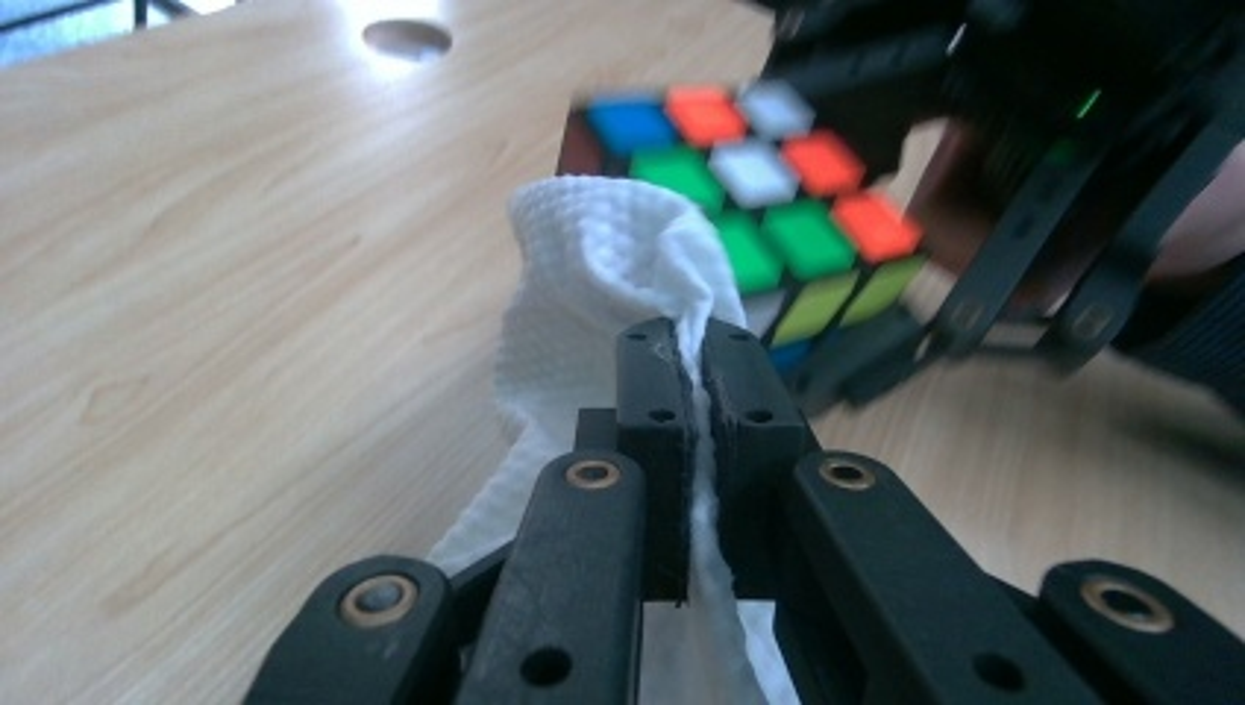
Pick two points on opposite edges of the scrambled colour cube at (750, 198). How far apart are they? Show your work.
True size ≈ 6.8 cm
Endpoints: (635, 95), (878, 312)
Apparent size = sqrt((878 - 635)^2 + (312 - 95)^2) = 326 px
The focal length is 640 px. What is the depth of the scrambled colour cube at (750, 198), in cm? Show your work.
Depth = focal length * true size / apparent size = 640 * 6.8 / 326 = 13.3 cm
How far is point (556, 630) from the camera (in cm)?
5.1
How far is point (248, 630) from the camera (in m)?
0.17
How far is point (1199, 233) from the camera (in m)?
0.18
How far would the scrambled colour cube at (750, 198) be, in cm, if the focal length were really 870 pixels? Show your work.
Depth = focal length * true size / apparent size = 870 * 6.8 / 326 = 18.1 cm
